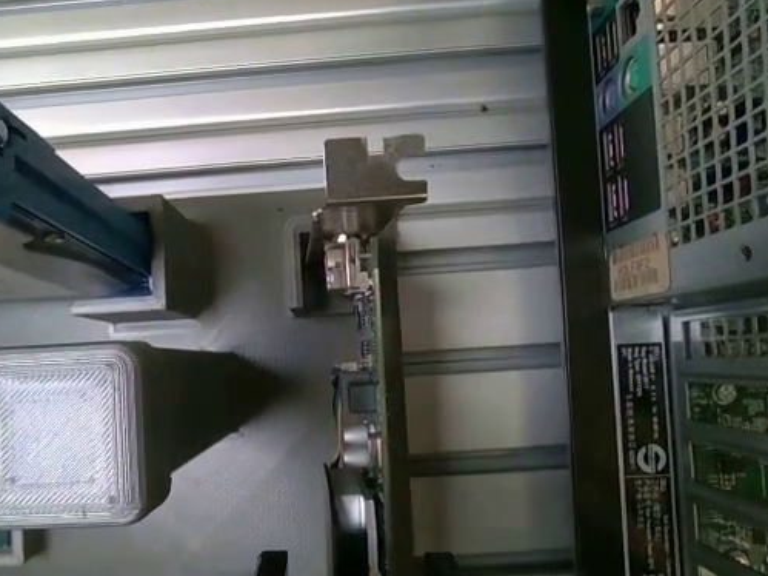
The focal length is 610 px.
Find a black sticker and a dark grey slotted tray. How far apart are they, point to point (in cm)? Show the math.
Black sticker: at (650, 478), depth ~ 20.8 cm
Dark grey slotted tray: at (250, 501), depth ~ 23.0 cm
Gap in the image plane ~ 14.1 cm
Depth gap = 23.0 - 20.8 = 2.2 cm
Distance = sqrt(gap in the image plane**2 + depth gap**2) = sqrt(14.1**2 + 2.2**2) = 14.3 cm
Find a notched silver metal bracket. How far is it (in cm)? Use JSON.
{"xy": [368, 193], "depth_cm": 11.2}
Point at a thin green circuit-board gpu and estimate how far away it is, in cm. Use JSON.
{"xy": [362, 421], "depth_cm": 15.8}
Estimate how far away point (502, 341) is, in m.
0.231
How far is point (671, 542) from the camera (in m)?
0.206
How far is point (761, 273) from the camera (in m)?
0.136
